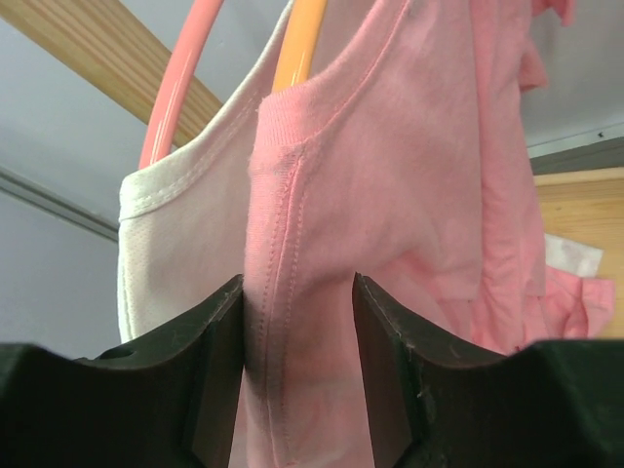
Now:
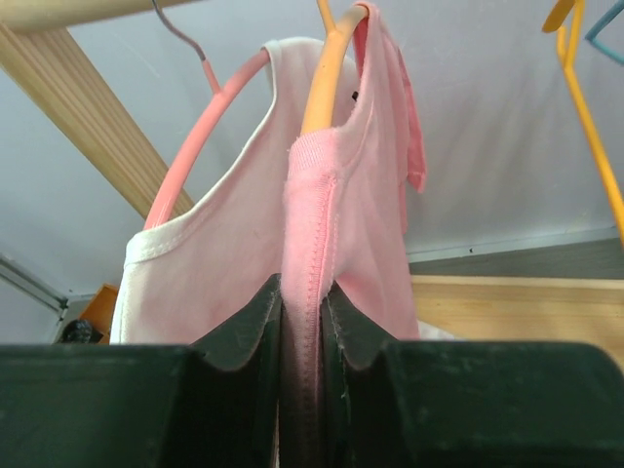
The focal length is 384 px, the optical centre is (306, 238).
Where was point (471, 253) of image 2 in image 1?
[601, 138]
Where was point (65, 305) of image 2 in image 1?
hidden
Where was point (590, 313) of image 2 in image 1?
out of view
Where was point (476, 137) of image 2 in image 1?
out of view
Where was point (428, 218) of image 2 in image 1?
[541, 101]
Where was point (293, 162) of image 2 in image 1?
moved
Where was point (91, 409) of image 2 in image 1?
on the gripper
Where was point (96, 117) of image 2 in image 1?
[87, 25]
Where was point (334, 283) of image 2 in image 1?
moved
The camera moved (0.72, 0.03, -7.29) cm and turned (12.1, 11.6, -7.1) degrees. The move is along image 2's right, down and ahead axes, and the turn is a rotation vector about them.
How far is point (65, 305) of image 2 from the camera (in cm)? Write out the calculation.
Same point in image 1: hidden, so can't triangulate
Depth ≈ 85.3 cm
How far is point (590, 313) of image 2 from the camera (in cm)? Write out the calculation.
Same point in image 1: out of view, so can't triangulate
Depth ≈ 56.9 cm
